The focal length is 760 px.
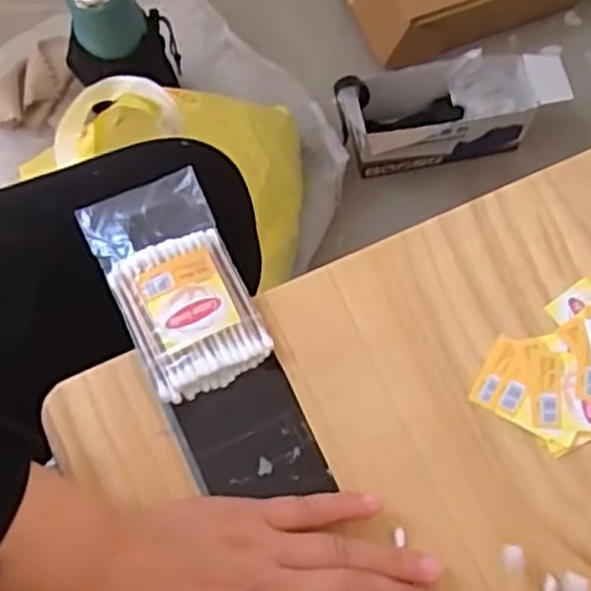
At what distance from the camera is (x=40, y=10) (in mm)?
1085

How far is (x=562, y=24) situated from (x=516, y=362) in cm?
88.0

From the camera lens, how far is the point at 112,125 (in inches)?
26.48

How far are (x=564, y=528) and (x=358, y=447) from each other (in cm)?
10.2

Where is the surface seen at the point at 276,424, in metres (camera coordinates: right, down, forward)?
(-0.009, 0.063, 0.372)

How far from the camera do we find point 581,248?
40.3 cm

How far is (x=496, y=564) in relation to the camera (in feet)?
1.122

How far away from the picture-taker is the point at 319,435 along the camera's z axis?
0.373 meters

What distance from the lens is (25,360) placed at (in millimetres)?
439

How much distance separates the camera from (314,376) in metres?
0.380

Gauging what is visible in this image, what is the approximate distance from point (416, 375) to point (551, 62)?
70.2 cm

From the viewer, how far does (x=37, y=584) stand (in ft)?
0.965

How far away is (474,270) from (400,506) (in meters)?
0.128

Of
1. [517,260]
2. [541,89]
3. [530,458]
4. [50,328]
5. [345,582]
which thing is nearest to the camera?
[345,582]

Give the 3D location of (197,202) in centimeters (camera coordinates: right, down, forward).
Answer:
(-5.2, -4.9, 40.2)

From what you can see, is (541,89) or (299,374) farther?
(541,89)

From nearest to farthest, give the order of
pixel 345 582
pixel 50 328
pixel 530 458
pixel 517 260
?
pixel 345 582, pixel 530 458, pixel 517 260, pixel 50 328

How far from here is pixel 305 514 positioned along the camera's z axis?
342 mm

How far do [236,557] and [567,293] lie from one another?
0.214 m

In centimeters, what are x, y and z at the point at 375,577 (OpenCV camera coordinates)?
(3.4, 12.1, 32.4)

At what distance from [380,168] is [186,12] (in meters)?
0.352

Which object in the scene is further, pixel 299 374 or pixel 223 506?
pixel 299 374

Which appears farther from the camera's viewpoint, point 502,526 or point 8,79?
point 8,79
